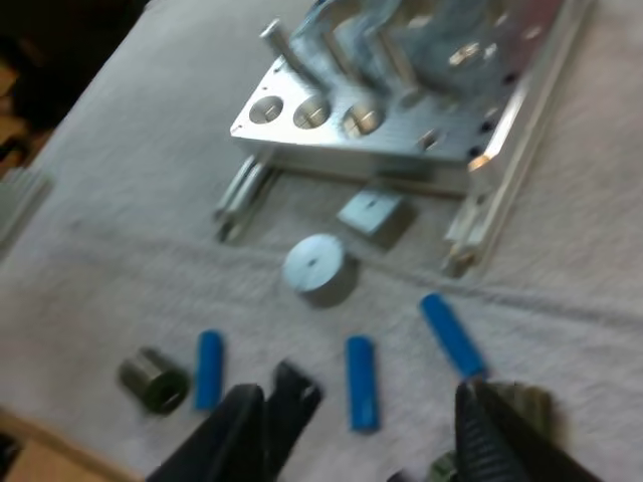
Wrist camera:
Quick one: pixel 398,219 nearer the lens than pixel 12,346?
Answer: yes
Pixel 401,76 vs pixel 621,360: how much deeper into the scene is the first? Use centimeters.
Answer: 12.9 centimeters
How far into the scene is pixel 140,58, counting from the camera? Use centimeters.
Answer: 82.1 centimeters
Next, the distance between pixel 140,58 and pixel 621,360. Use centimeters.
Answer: 70.5 centimeters
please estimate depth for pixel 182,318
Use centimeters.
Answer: 52.6 centimeters
